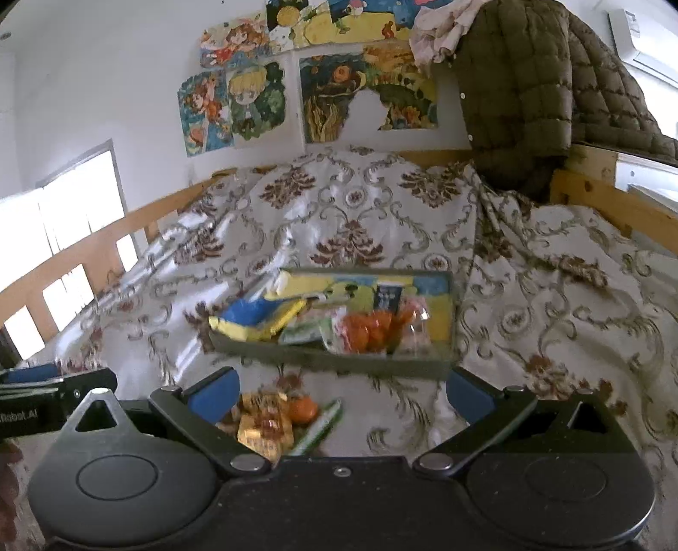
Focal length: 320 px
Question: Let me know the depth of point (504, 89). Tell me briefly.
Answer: Somewhere near 68.2 cm.

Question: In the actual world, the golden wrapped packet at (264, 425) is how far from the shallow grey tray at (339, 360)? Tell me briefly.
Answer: About 12.8 cm, straight-line.

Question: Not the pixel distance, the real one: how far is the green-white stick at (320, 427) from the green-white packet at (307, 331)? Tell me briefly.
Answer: 15.1 cm

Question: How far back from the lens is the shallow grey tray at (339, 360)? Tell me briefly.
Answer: Around 40.1 cm.

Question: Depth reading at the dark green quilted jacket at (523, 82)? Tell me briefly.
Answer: Around 60.9 cm.

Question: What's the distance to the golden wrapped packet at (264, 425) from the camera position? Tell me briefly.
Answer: About 32.3 cm from the camera.

